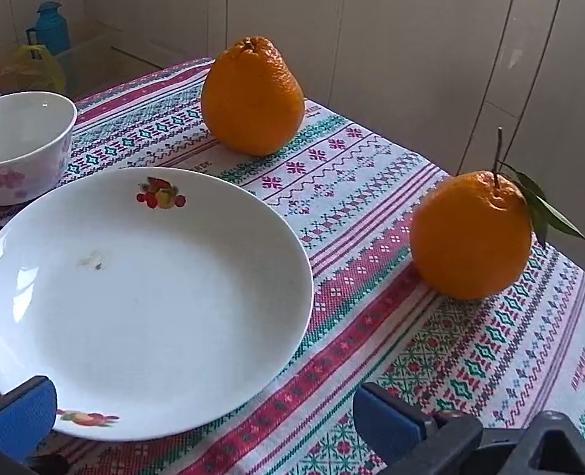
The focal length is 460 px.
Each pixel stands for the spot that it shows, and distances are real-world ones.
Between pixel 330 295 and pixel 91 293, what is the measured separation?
0.138m

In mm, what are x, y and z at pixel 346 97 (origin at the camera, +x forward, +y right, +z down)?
(1072, 138, -335)

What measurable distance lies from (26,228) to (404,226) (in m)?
0.251

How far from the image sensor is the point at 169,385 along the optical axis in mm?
208

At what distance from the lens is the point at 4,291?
0.688ft

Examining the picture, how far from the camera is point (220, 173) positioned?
33.9 cm

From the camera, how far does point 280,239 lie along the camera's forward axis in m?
0.256

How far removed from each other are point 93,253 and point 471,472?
9.51 inches

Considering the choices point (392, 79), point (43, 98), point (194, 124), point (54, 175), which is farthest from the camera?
point (392, 79)

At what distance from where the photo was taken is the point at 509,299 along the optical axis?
29.3cm

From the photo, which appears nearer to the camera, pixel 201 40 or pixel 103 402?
pixel 103 402

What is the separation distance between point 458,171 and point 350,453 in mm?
877

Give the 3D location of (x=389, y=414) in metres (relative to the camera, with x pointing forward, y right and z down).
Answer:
(0.112, 0.026, 0.045)

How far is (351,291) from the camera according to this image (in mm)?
274

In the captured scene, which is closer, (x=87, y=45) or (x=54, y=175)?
(x=54, y=175)

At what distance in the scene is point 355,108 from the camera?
1076 millimetres

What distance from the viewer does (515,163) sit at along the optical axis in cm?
86.5

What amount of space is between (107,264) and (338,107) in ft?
3.086

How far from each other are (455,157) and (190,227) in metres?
0.818

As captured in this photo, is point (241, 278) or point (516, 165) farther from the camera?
point (516, 165)

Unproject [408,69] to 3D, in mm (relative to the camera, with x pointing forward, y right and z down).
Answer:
(930, 259, -360)

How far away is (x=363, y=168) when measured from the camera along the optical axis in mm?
371

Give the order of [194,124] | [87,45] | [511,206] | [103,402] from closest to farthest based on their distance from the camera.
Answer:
[103,402]
[511,206]
[194,124]
[87,45]
